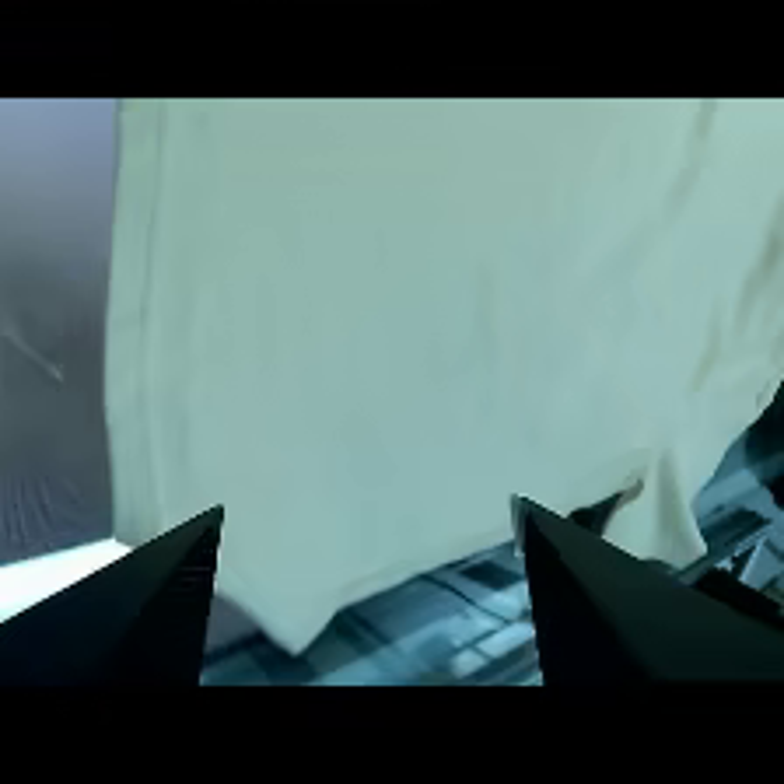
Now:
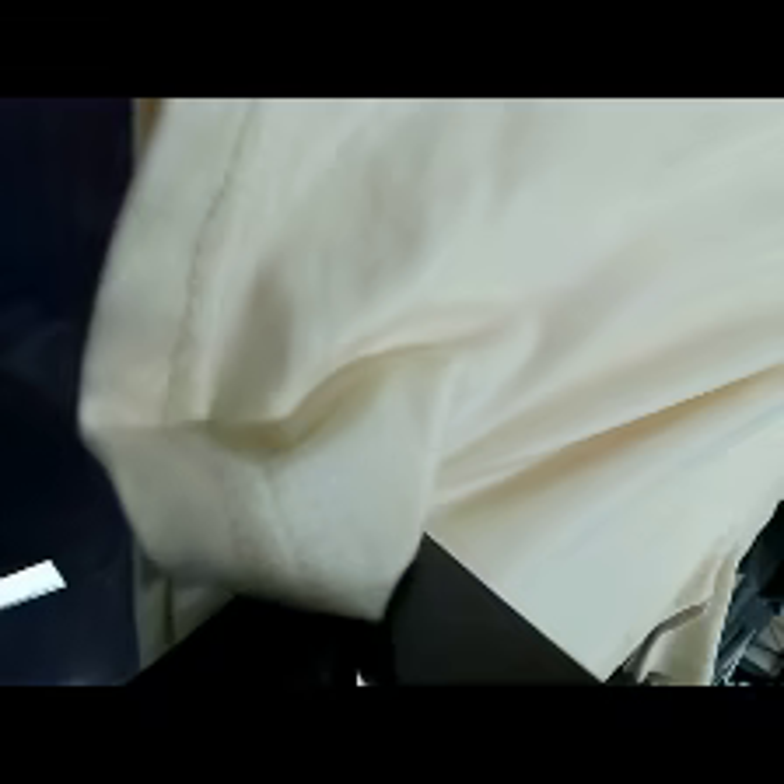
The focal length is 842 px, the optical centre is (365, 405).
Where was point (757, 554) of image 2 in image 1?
[769, 430]
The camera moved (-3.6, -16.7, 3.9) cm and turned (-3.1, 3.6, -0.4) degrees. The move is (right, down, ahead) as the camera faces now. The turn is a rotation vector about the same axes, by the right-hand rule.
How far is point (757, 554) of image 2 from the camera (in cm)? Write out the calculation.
Same point in image 1: (769, 430)
Lens distortion: small
Without the rotation = (769, 430) rotated by (3.1, -3.6, 0.4) degrees = (706, 387)
Shift in y = 387 - 554 = -167 px
Pixels from centre = 387 - 405 = -18 px
Depth = (focal length * move down - pixels from centre * move ahead) / shift = (842 * (-16.7) - (-18) * 3.9) / (-167) = (-14061.4 - (-70.2)) / (-167) = -13991.2 / (-167) = 83.8 cm
